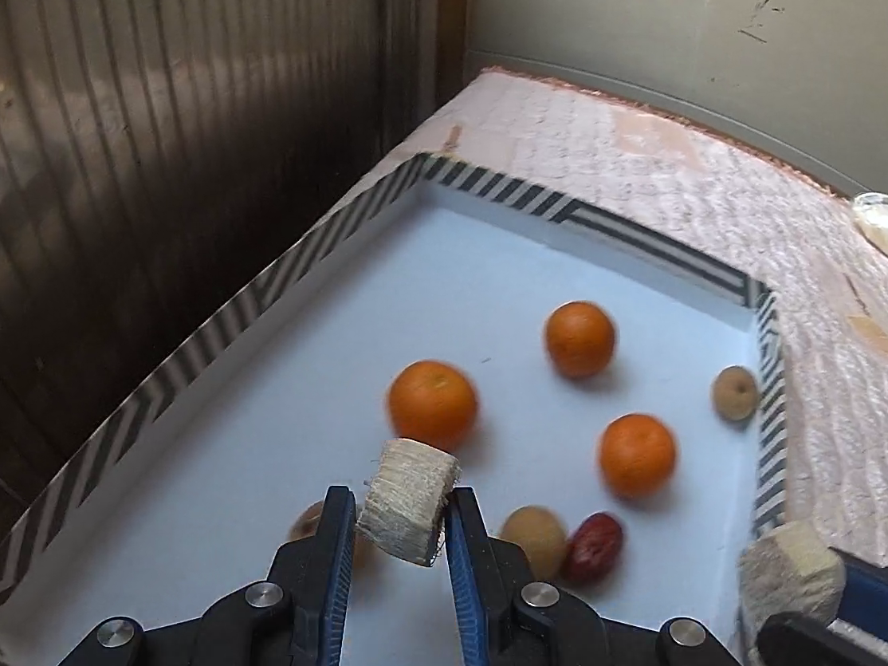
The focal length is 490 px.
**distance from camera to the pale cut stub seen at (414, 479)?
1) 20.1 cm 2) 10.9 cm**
2

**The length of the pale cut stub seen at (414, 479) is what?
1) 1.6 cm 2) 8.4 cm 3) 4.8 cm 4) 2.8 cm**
4

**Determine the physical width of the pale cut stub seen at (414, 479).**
1.7 cm

